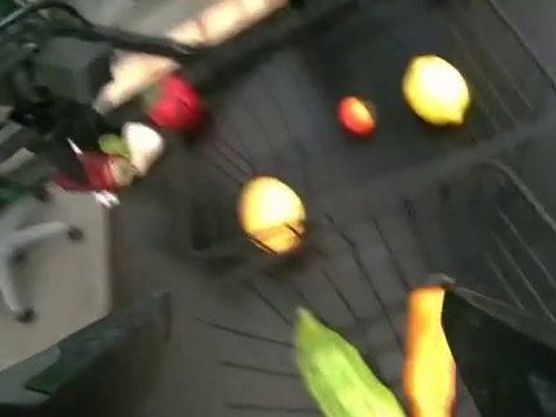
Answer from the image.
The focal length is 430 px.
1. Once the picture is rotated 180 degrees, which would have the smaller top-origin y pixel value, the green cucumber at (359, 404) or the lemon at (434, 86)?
the green cucumber
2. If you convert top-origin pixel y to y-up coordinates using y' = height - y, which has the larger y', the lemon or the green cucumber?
the lemon
